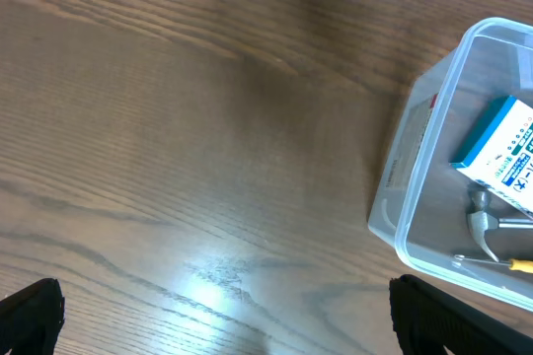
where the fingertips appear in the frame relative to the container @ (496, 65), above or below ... below
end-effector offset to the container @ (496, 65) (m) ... 0.239 to the right, 0.037 up, 0.239 forward
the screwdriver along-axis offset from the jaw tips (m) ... 0.164
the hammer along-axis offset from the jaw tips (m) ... 0.189
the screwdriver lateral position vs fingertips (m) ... 0.281 to the right
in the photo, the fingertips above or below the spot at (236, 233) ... below
